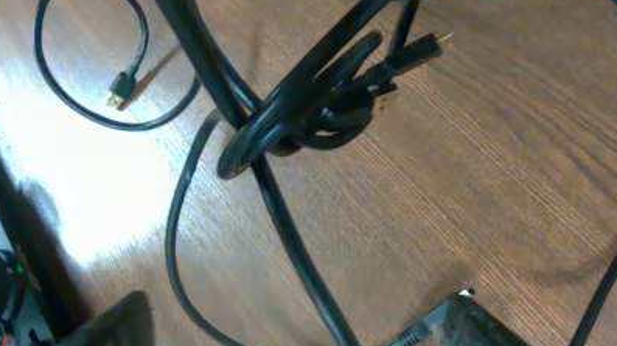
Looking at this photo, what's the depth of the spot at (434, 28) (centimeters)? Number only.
33.5
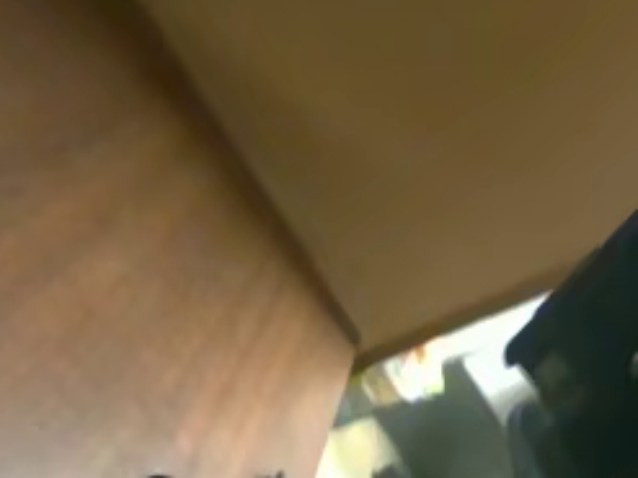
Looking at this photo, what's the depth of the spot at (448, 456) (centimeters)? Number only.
297.6
